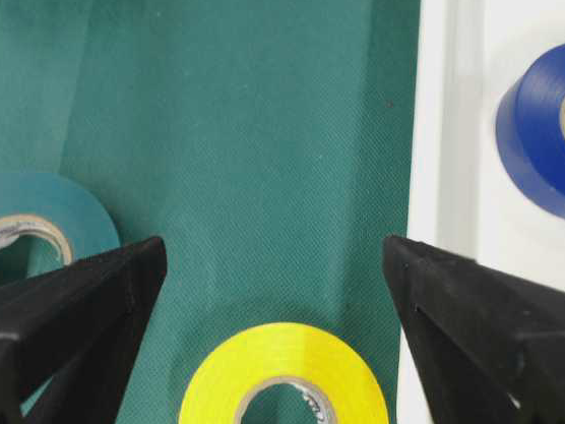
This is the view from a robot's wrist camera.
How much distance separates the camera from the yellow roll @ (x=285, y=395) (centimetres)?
24.6 centimeters
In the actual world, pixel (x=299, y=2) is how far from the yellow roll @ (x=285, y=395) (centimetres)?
16.5 centimeters
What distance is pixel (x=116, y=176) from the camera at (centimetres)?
26.0 centimeters
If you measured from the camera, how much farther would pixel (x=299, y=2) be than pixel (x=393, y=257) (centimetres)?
14.2 centimeters
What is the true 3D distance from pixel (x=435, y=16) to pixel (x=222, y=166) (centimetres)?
9.9 centimeters
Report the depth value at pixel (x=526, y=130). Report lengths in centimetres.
26.4 centimeters
